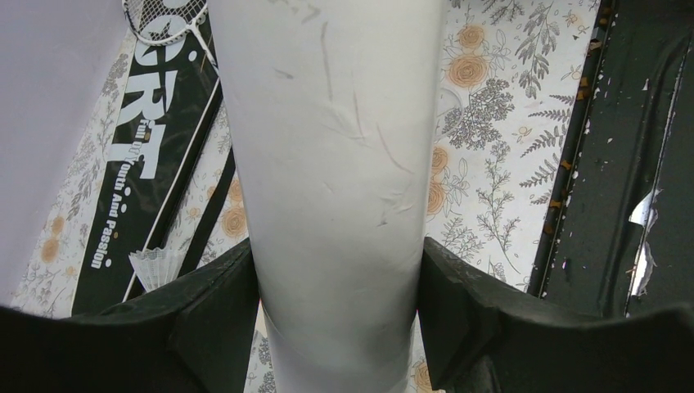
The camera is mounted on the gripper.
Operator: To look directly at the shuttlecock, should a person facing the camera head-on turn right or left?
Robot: Right.
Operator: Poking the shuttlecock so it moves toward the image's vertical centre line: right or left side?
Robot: Left.
